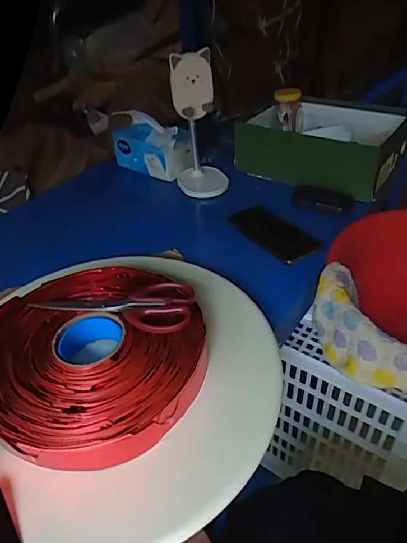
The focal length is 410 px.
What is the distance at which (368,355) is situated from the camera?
53.4cm

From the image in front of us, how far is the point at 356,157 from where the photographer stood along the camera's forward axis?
0.767m

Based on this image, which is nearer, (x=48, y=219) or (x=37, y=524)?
(x=37, y=524)

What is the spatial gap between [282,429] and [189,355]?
46.5cm

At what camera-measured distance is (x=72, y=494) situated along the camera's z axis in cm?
37.4

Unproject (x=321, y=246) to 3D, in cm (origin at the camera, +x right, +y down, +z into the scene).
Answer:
(19.4, -4.1, 67.6)

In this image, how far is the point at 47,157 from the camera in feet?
3.919

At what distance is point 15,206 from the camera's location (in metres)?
1.210

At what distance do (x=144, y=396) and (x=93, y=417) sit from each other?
0.051 meters

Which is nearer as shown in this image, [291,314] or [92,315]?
[92,315]

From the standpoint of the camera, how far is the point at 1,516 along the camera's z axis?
355 mm

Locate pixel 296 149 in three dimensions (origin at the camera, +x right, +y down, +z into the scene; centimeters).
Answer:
(18.2, -23.8, 80.0)

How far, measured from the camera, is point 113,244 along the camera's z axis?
898 millimetres

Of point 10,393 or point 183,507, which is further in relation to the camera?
point 10,393

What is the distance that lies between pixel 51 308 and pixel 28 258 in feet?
1.733

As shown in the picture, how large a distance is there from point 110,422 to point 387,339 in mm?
347

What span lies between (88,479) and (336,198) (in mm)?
598

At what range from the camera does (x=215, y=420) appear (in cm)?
42.7

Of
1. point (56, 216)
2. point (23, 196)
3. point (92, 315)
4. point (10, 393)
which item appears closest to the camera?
point (10, 393)

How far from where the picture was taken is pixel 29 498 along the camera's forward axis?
374 mm

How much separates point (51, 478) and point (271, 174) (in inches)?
27.56

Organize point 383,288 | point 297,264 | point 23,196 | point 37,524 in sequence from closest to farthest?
point 37,524 < point 297,264 < point 383,288 < point 23,196

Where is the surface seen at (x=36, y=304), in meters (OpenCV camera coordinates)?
(-0.208, 0.041, 0.509)
